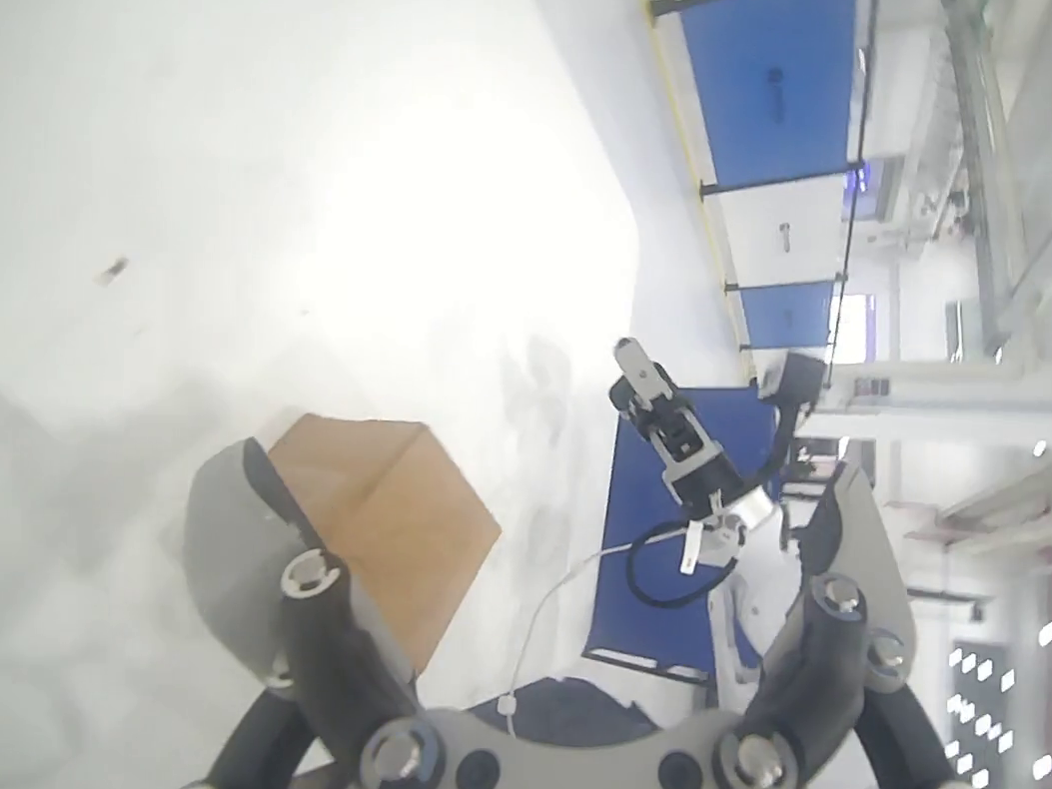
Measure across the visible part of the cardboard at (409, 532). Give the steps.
Physical size ≈ 10.4 cm
Edge pixels: (329, 419), (460, 602)
Size in pixels = √((460 − 329)² + (602 − 419)²) = 225 px
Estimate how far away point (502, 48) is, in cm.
37.0
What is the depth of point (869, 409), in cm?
589.8
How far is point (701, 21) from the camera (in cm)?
260.3
